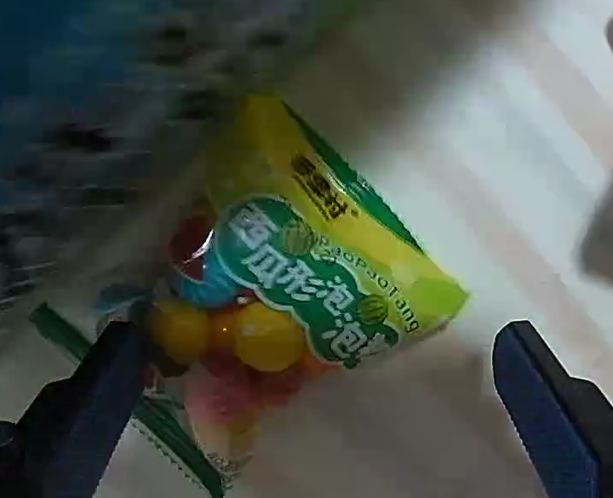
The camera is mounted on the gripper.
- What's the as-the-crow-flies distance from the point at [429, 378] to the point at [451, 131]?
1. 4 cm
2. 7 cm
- 2.
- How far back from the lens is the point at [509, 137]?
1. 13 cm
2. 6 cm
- 1.
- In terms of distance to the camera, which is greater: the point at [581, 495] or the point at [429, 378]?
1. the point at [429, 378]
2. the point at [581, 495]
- 1.
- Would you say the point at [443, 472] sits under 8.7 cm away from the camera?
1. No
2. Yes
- 1.
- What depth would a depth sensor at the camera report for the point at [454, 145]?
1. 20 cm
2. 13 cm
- 2.
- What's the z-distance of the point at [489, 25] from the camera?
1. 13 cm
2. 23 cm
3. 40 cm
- 1.
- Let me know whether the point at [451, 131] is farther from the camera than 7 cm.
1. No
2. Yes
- 2.
